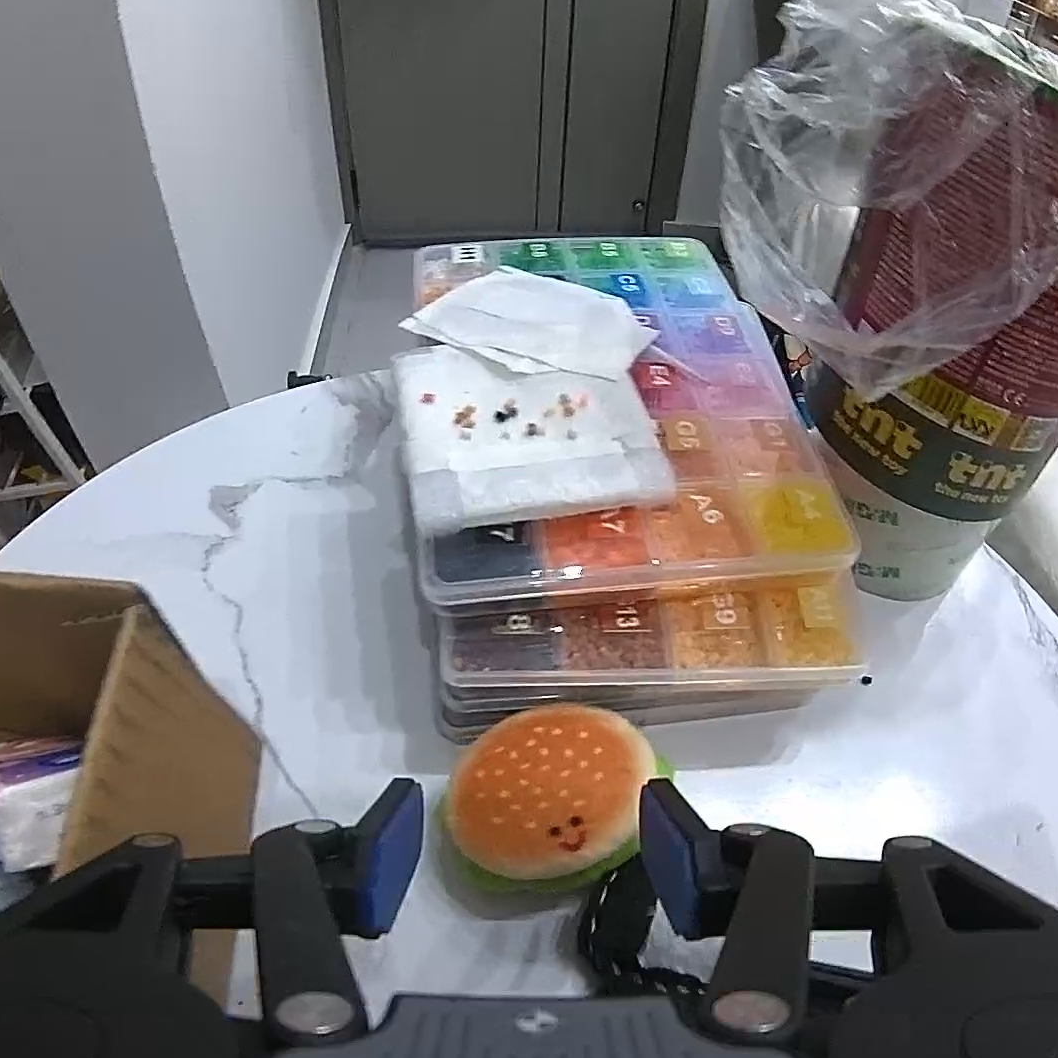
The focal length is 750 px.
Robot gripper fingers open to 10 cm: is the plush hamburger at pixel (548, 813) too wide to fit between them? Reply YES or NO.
NO

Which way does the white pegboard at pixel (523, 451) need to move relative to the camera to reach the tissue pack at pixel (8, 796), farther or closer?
closer

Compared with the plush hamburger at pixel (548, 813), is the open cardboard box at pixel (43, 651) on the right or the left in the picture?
left

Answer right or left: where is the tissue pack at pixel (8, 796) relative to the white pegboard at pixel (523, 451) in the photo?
left

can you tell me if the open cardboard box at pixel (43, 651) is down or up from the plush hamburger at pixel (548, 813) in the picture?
up

